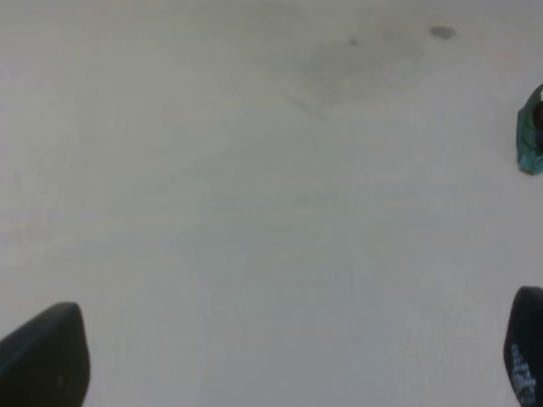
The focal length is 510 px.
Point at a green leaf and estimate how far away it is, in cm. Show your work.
Location: (529, 135)
Endpoints: (529, 97), (529, 174)
Span in pixels = 174 − 97 = 77 px
Real span ≈ 6.4 cm
Depth = focal length × real span / span in pixels = 510 × 6.4 / 77 = 42.4 cm
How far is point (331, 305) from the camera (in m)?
0.372
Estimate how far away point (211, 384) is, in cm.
34.0
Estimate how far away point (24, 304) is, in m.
0.364
